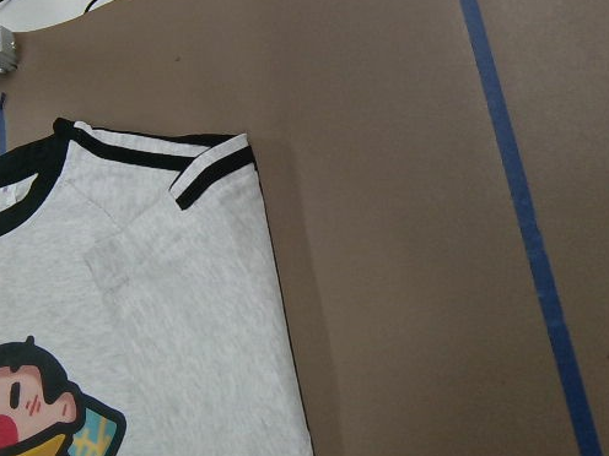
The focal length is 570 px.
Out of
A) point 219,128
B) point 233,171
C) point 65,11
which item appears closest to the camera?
point 233,171

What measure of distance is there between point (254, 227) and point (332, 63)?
4.96 inches

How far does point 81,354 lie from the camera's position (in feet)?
1.371

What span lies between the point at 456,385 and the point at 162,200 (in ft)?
0.722

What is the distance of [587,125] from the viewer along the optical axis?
320mm

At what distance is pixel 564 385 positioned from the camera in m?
0.303

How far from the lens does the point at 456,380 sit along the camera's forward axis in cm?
32.3

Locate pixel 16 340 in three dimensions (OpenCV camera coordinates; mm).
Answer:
(-225, 88, 443)

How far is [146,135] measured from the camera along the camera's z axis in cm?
42.7

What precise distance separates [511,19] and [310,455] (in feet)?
0.956

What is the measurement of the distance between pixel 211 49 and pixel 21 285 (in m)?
0.241

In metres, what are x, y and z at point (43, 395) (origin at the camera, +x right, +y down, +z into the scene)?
(-0.195, 0.125, 0.424)

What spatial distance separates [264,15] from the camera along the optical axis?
41.4cm

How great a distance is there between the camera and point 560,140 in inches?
12.78

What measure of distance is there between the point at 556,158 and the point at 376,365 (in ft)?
0.519

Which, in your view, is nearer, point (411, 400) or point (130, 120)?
point (411, 400)

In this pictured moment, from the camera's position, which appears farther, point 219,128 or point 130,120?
point 130,120

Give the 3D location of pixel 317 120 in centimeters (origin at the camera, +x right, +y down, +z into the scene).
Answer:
(0.9, -7.3, 38.4)

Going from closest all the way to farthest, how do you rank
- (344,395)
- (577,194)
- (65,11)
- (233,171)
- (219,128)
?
(577,194) → (344,395) → (233,171) → (219,128) → (65,11)

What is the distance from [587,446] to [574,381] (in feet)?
0.104

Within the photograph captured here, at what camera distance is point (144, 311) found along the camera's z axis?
15.66 inches

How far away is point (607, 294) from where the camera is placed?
0.303 m

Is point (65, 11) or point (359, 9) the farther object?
point (65, 11)
